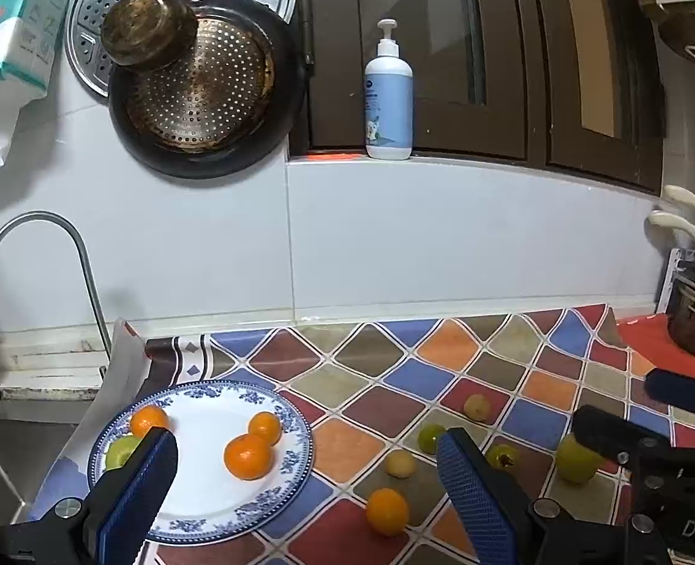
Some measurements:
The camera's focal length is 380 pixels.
depth reading for the point at (154, 473) = 8.0cm.
depth offset the point at (95, 374) relative to the point at (140, 132) = 8.5cm.
the point at (140, 132) → the point at (95, 374) length = 33.0cm.
measured distance the point at (494, 508) to the point at (616, 290) = 67.6cm.
the point at (65, 460) camera range = 25.7cm.
Distance (the point at (154, 473), the point at (65, 460)) = 30.5cm.
depth reading for the point at (494, 508) = 6.9cm.
